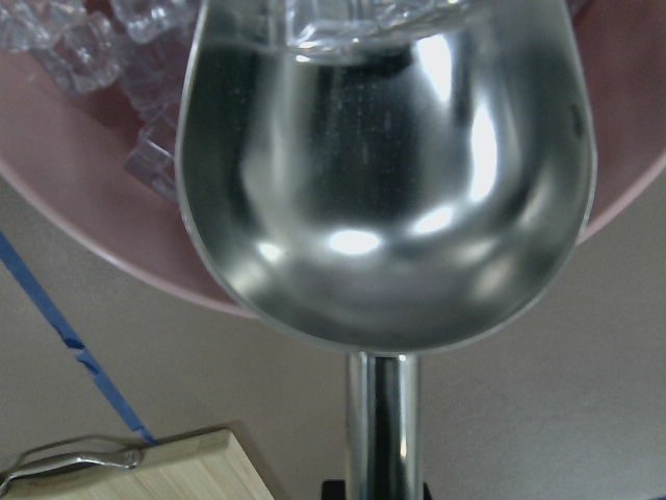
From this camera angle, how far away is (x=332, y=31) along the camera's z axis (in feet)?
0.40

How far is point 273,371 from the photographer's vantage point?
29.3 centimetres

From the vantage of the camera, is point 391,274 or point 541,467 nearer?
point 391,274

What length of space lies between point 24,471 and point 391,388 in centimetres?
33.6

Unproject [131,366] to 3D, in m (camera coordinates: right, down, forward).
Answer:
(-0.122, 0.071, 0.289)

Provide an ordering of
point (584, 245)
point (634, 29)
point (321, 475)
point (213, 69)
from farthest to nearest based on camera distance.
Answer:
1. point (321, 475)
2. point (584, 245)
3. point (634, 29)
4. point (213, 69)

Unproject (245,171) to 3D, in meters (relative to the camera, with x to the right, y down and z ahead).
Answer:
(-0.022, -0.019, 0.121)

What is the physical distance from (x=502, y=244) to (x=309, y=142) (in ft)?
0.17

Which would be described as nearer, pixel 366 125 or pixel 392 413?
pixel 392 413

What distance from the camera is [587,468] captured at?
347 mm

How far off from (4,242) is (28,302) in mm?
38

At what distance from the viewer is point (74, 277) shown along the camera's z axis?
0.26m

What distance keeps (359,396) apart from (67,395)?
27.1 cm

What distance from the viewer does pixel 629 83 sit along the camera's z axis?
140 millimetres

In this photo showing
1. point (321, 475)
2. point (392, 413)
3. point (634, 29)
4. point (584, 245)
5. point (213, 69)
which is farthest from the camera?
point (321, 475)

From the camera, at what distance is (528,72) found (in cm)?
11.8

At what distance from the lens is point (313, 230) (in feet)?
0.38

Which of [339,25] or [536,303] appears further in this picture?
[536,303]

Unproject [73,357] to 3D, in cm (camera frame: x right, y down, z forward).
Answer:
(-15.5, 6.5, 28.5)

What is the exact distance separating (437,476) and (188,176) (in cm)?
31.6

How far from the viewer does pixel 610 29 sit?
146 millimetres

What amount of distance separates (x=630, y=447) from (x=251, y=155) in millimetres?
354

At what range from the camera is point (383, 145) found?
0.12 m
